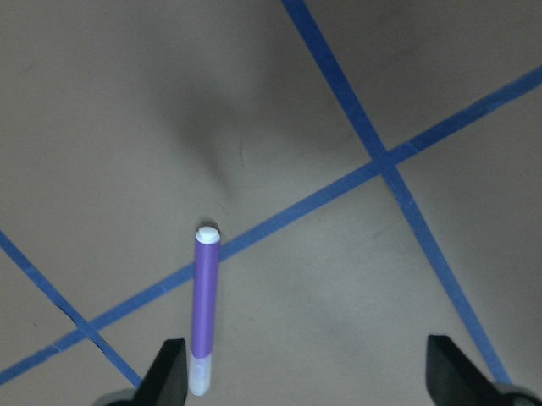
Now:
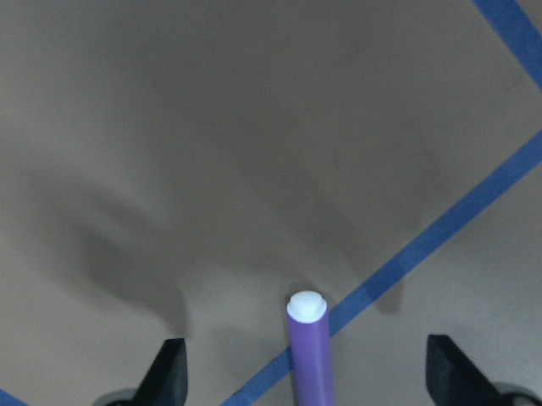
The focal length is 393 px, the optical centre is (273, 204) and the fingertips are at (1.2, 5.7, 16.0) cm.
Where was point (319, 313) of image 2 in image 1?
[213, 239]
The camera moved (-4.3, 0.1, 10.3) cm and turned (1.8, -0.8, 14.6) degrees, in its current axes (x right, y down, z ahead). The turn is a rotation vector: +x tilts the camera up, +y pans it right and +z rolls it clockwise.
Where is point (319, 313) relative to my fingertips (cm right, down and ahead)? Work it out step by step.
Match in image 1: (213, 239)
Lens distortion: small
Corrected for the turn = (213, 239) rotated by (-1.8, 0.8, -14.6) degrees = (231, 265)
Shift in x = 231 − 319 = -88 px
Pixels from centre = 231 − 273 = -42 px
Depth = (focal length × move right − pixels from centre × move ahead) / shift = (393 × (-4.3) − (-42) × 10.3) / (-88) = (-1689.9 − (-432.6)) / (-88) = -1257.3 / (-88) = 14.3 cm
Right of the camera = (x − centre x) × depth / focal length = (319 − 273) × 14.3 / 393 = 1.7 cm
Down from the camera = (y − centre y) × depth / focal length = (313 − 204) × 14.3 / 393 = 4.0 cm
From the fingertips = (right, down, depth) − fingertips = (1.7, 4.0, 14.3) − (1.2, 5.7, 16.0) = (0.5, -1.7, -1.7) cm
Between the fingers? no
